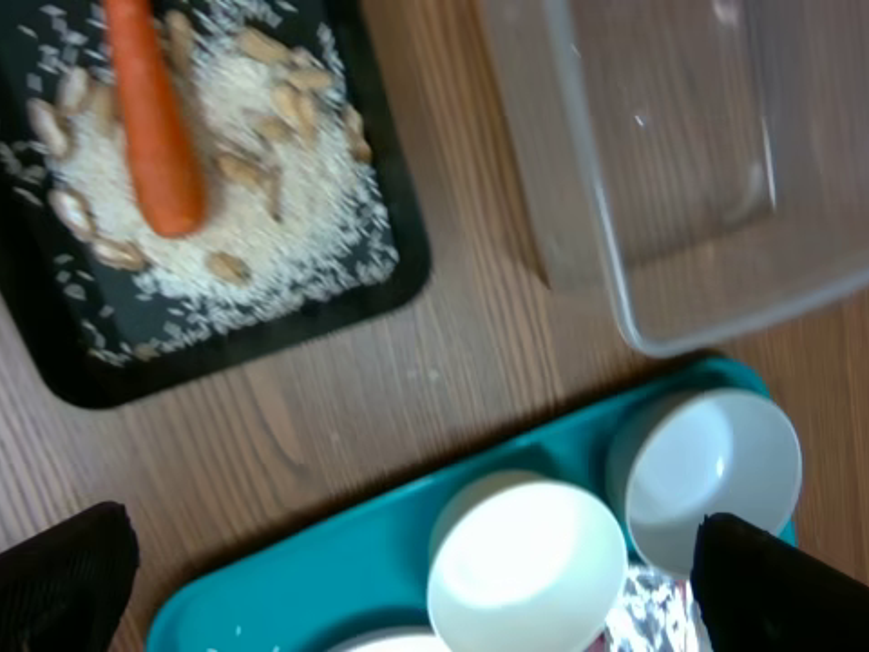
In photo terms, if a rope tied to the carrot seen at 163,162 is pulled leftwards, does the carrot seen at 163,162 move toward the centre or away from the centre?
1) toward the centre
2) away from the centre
2
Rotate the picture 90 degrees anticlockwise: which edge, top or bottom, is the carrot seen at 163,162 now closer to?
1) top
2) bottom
2
